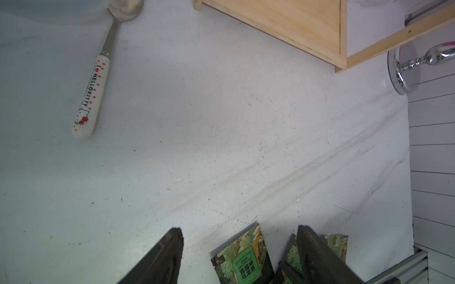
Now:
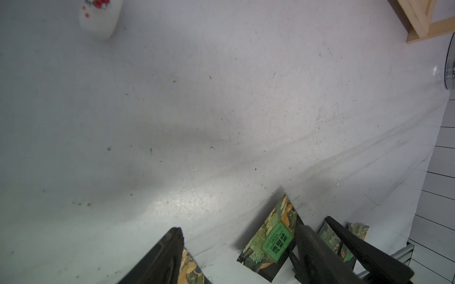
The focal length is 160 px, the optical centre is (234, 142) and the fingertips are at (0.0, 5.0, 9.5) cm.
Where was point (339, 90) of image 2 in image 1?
[275, 124]
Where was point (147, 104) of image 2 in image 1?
[116, 169]
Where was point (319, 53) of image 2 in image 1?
[249, 103]
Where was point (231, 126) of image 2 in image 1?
[182, 170]
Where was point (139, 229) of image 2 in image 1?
[116, 259]
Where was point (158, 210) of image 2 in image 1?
[130, 242]
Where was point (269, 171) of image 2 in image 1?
[222, 199]
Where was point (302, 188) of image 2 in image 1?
[258, 208]
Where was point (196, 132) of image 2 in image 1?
[154, 180]
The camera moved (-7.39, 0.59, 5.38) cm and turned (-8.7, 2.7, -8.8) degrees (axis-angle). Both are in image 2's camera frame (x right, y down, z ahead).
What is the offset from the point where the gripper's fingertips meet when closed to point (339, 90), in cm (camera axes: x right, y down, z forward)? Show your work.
In image 1: (275, 124)
Lens distortion: small
Without the rotation = (275, 124) rotated by (8.7, -2.7, 8.8) degrees = (272, 105)
Disparity in x = 272 - 339 = -67 px
Pixels from centre = 272 - 234 = 38 px
Depth = (focal length * move right - pixels from centre * move ahead) / disparity = (160 * (-7.39) - 38 * 5.38) / (-67) = (-1182.4 - 204.44) / (-67) = -1386.84 / (-67) = 20.7 cm
Right of the camera ≈ 13.6 cm
Down from the camera ≈ -6.3 cm
Offset = (right, down, depth) - fingertips = (13.6, -6.3, 20.7) - (0.0, 5.0, 9.5) = (13.6, -11.3, 11.2) cm
Between the fingers? no
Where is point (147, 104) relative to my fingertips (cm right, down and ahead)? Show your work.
In image 1: (116, 169)
Lens distortion: small
Without the rotation = (116, 169) rotated by (8.7, -2.7, 8.8) degrees = (104, 126)
Disparity in x = 104 - 147 = -43 px
Pixels from centre = 104 - 234 = -130 px
Depth = (focal length * move right - pixels from centre * move ahead) / disparity = (160 * (-7.39) - (-130) * 5.38) / (-43) = (-1182.4 - (-699.4)) / (-43) = -483 / (-43) = 11.2 cm
Right of the camera ≈ -6.1 cm
Down from the camera ≈ -2.5 cm
Offset = (right, down, depth) - fingertips = (-6.1, -2.5, 11.2) - (0.0, 5.0, 9.5) = (-6.1, -7.5, 1.7) cm
Between the fingers? no
